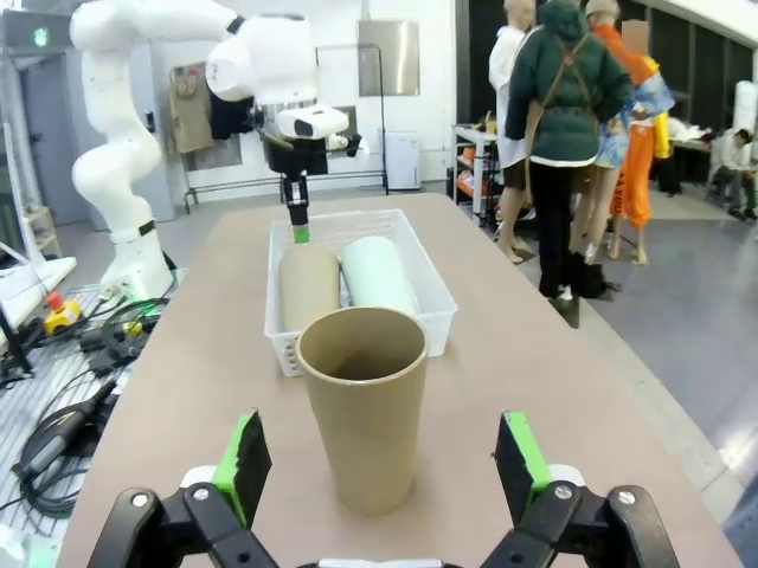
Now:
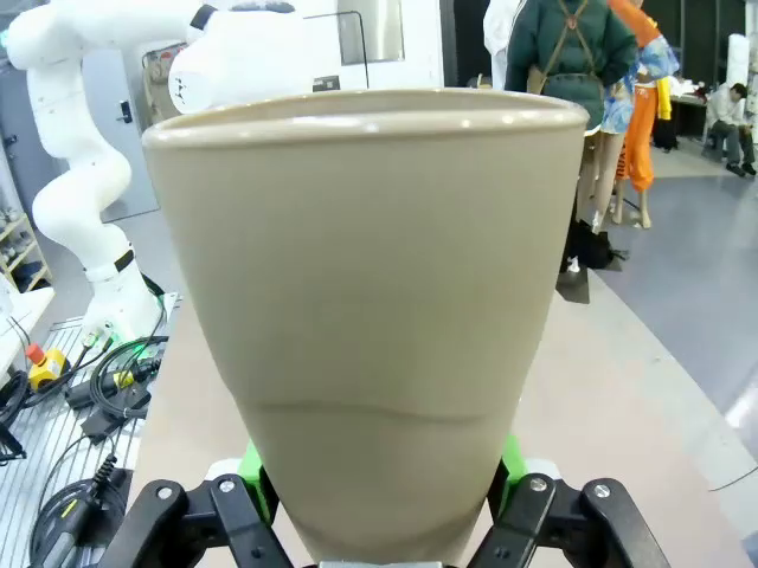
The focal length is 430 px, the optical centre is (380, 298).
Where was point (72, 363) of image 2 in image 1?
[87, 315]
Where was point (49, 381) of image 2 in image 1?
[63, 326]
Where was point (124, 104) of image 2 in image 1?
[150, 115]
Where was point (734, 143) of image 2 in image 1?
[737, 189]
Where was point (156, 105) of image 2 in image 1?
[180, 119]
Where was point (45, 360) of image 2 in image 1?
[63, 308]
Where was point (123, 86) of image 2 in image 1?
[151, 97]
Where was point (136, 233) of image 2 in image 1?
hidden
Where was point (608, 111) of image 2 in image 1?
[603, 146]
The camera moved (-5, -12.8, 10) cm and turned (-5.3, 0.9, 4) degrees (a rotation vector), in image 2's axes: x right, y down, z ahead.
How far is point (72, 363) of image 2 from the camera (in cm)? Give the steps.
Same point in image 1: (87, 315)
Lens distortion: too large to triangulate
Estimated depth ~ 76.6 cm
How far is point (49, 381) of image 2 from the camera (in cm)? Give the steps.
Same point in image 1: (63, 326)
Lens distortion: too large to triangulate
Estimated depth ~ 69.2 cm
